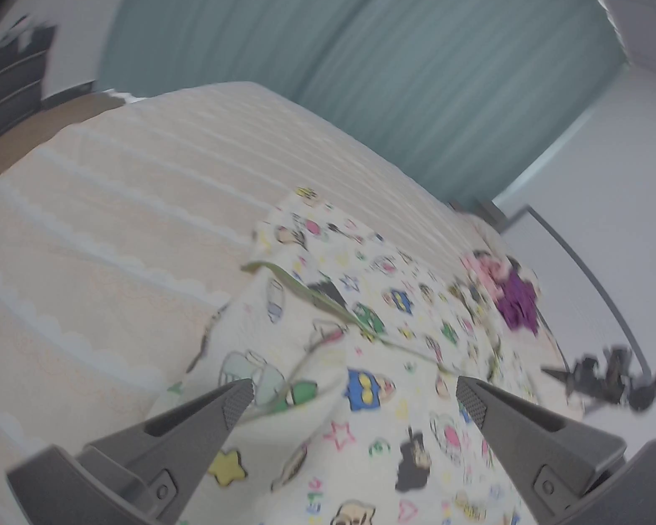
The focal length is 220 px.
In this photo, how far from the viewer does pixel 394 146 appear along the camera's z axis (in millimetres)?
1348

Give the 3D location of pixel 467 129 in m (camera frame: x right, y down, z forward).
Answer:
(0.954, -0.960, 1.201)

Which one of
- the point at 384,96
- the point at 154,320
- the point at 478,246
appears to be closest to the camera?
the point at 154,320

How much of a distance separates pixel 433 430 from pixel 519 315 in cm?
59.1

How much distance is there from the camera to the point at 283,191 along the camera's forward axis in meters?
0.333

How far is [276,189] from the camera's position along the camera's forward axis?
32.6cm

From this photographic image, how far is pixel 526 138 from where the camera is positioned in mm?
1155

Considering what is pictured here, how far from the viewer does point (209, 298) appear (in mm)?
170

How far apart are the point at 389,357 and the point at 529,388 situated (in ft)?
1.664

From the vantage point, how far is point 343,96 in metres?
1.140

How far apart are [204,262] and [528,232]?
1905mm

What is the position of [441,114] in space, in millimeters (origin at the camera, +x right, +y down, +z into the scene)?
(726, -999, 1160)

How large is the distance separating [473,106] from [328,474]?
1.830 meters

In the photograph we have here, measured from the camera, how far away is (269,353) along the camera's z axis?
0.158 m

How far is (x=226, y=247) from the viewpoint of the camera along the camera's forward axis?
211 mm

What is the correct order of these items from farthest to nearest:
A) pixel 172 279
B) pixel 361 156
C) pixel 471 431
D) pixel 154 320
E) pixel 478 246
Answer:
pixel 478 246 → pixel 361 156 → pixel 471 431 → pixel 172 279 → pixel 154 320

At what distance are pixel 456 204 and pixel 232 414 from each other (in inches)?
78.59

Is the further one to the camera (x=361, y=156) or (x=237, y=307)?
(x=361, y=156)

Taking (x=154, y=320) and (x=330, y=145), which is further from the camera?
(x=330, y=145)

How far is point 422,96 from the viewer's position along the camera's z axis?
109.3 cm

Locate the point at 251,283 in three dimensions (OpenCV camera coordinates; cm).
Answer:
(-6.3, 1.7, 17.6)

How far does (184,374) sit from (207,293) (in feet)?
0.223

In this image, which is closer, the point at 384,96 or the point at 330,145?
the point at 330,145
